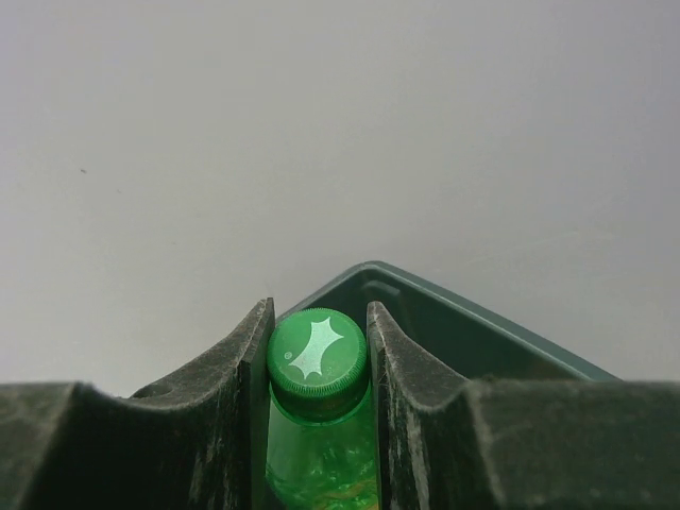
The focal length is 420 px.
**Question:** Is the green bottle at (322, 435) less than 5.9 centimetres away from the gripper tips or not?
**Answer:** Yes

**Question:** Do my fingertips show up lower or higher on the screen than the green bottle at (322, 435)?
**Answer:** Higher

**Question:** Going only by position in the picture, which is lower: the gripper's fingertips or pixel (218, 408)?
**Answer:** Pixel (218, 408)

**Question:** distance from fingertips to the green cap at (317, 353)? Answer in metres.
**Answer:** 0.030 metres

